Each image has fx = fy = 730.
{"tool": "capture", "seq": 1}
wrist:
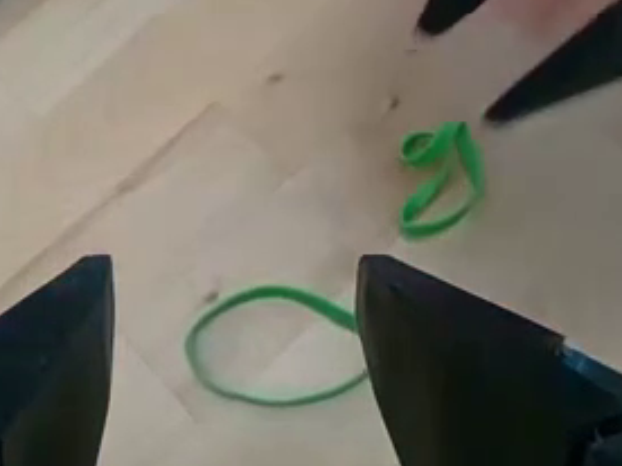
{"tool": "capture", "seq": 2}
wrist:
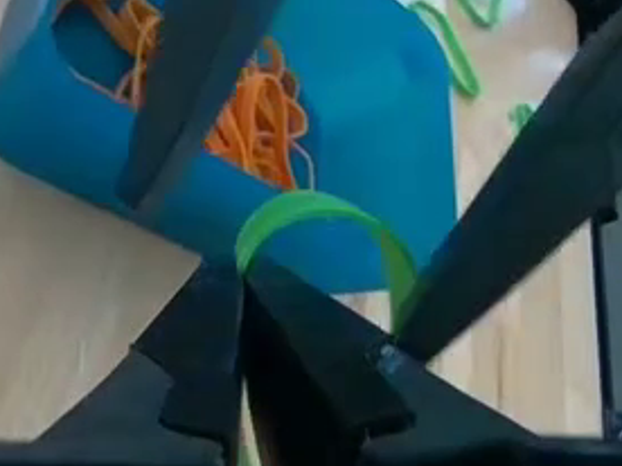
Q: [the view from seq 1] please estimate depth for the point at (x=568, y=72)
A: 0.22 m
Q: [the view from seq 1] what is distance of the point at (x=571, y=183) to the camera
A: 0.31 m
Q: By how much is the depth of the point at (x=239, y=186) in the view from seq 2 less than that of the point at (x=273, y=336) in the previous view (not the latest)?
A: 0.06 m
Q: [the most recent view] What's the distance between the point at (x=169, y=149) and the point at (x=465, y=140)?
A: 0.40 m
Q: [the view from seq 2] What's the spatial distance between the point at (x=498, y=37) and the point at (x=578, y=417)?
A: 0.27 m
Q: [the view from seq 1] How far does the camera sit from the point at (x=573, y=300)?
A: 0.30 m
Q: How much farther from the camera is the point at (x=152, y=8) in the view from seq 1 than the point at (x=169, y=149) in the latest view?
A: 0.22 m
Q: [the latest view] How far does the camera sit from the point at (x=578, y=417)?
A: 0.48 m
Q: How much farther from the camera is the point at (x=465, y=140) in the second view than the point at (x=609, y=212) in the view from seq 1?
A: 0.17 m
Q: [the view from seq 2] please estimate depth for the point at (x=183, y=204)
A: 0.24 m
